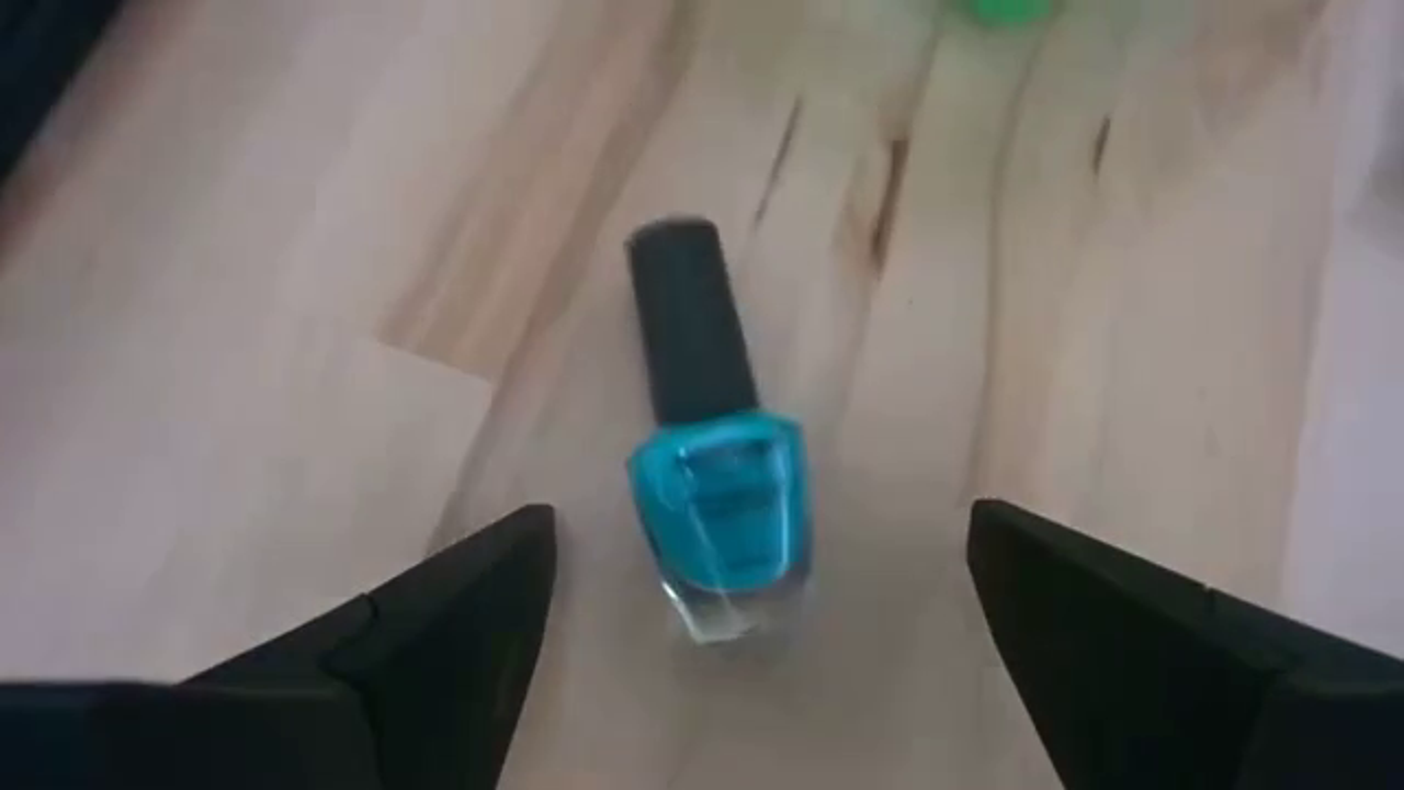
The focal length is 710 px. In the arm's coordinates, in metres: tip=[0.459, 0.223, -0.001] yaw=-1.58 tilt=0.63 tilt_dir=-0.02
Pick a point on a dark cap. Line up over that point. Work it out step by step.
Dark cap: at (689, 321)
Going straight down, the gripper lands at: (772, 525)
Error right in the image ≈ -0.013 m
Error up in the image ≈ 0.031 m
Image right, in the arm's axes = (cos(yaw), sin(yaw)) = (cos(-1.58), sin(-1.58)) = (-0.009, -1.000)
Image up, in the arm's axes = (-sin(yaw), cos(yaw)) = (1.000, -0.009)
Move = error right · image right + error up · image up = -0.013 · (-0.009, -1.000) + 0.031 · (1.000, -0.009) = (0.031, 0.013) m
Goal = tip + move = (0.459, 0.223) + (0.031, 0.013) = (0.490, 0.236) m
Distance to move = √(0.031² + 0.013²) = 0.034 m
Lined up before the move (within 0.02 m)? 0.034 ≥ 0.02, so no
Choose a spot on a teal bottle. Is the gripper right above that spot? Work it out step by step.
Teal bottle: at (718, 472)
Going straight down, the gripper lands at: (772, 525)
Error right in the image ≈ -0.009 m
Error up in the image ≈ 0.007 m
Image right, in the arm's axes = (cos(yaw), sin(yaw)) = (cos(-1.58), sin(-1.58)) = (-0.009, -1.000)
Image up, in the arm's axes = (-sin(yaw), cos(yaw)) = (1.000, -0.009)
Move = error right · image right + error up · image up = -0.009 · (-0.009, -1.000) + 0.007 · (1.000, -0.009) = (0.007, 0.009) m
Goal = tip + move = (0.459, 0.223) + (0.007, 0.009) = (0.466, 0.232) m
Distance to move = √(0.007² + 0.009²) = 0.011 m
Lined up (within 0.02 m)? 0.011 < 0.02, so yes
